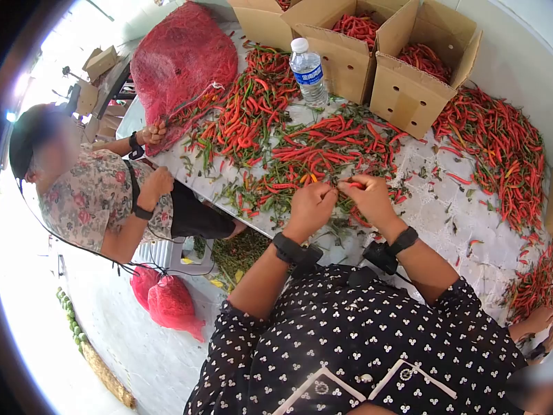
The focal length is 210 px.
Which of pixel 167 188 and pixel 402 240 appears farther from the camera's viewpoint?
pixel 167 188

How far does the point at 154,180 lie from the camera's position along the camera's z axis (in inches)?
19.82

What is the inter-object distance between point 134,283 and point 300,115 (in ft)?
5.061

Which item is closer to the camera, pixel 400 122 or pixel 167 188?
pixel 400 122

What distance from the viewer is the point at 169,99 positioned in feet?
2.031

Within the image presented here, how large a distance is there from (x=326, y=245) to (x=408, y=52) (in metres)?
0.533

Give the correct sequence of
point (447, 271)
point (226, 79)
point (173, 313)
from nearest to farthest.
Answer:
point (447, 271) < point (226, 79) < point (173, 313)

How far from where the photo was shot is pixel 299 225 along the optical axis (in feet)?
1.155

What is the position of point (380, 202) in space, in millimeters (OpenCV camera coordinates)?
(173, -10, 326)

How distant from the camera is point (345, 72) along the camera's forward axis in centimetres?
38.6

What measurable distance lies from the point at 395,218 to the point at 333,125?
0.278 meters

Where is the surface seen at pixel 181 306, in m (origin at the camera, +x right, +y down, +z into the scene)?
(-0.616, 0.586, 1.116)

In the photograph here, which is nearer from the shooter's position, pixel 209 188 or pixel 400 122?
pixel 400 122

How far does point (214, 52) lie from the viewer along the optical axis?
0.593m

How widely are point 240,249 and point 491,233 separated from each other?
1.180 meters

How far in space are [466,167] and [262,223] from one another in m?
0.563

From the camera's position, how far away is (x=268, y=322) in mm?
324

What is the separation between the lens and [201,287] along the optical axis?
1271 mm

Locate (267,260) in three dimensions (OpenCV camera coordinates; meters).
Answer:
(-0.016, 0.086, 0.343)

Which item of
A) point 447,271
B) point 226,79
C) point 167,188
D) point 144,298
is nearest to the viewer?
point 447,271

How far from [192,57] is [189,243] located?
1.186 meters

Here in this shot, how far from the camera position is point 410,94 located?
0.301 meters

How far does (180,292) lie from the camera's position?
48.02 inches
